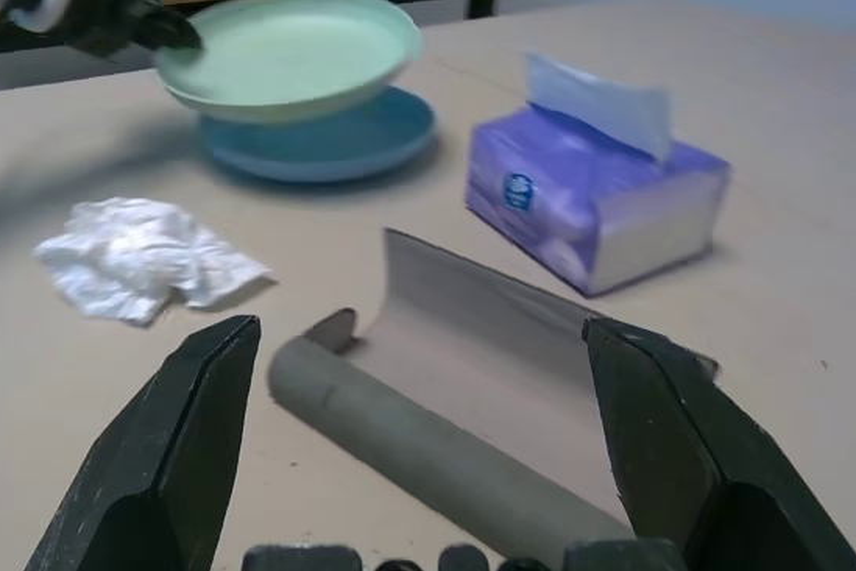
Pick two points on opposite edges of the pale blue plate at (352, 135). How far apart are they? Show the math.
True size ≈ 17.2 cm
Opposite edges: (213, 158), (435, 123)
Size in pixels = √((435 − 213)² + (158 − 123)²) = 225 px
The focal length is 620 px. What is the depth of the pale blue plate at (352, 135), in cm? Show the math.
Depth = focal length × true size ÷ size in pixels = 620 × 17.2 ÷ 225 = 47.4 cm
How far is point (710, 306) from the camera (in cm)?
33.0
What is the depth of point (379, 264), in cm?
35.8
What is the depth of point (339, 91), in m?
0.397
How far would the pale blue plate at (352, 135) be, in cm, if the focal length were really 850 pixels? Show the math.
Depth = focal length × true size ÷ size in pixels = 850 × 17.2 ÷ 225 = 65.0 cm
